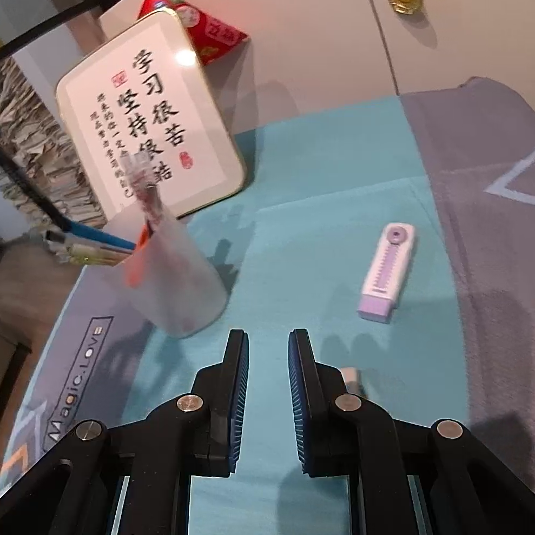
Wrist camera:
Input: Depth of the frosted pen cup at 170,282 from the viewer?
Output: approx. 22.6 cm
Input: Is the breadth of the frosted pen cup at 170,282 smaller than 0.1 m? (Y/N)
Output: Y
